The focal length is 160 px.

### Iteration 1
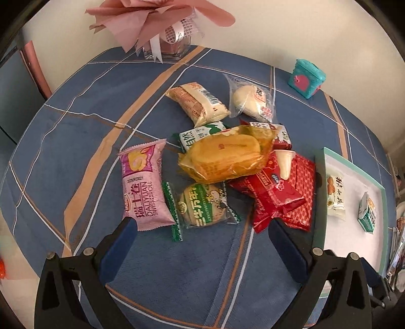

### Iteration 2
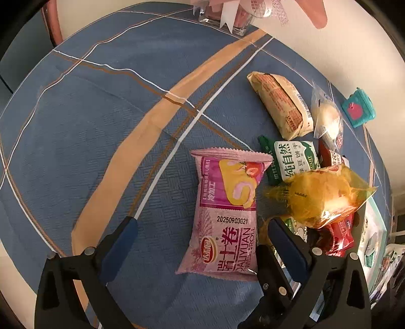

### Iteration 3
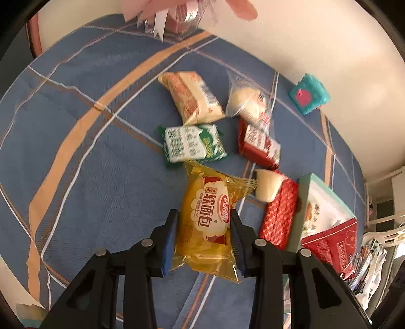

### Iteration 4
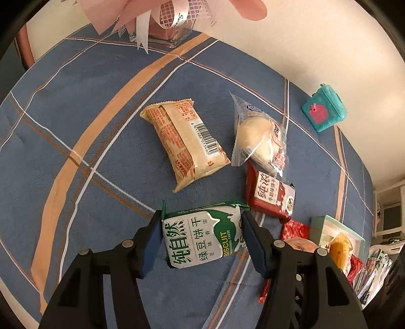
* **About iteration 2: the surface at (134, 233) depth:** 95 mm
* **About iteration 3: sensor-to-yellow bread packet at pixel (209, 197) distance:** 101 mm
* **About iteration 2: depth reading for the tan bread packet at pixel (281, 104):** 140 mm
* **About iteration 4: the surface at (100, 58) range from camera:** 176 mm
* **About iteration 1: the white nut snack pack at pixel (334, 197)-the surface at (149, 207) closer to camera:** The surface at (149, 207)
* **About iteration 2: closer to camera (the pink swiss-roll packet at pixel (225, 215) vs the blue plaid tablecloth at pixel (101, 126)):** The pink swiss-roll packet
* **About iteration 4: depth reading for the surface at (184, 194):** 157 mm
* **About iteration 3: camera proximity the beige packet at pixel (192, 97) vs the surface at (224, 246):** The surface at (224, 246)
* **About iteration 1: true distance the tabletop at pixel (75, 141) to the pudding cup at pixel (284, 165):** 330 mm
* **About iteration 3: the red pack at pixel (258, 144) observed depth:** 195 mm
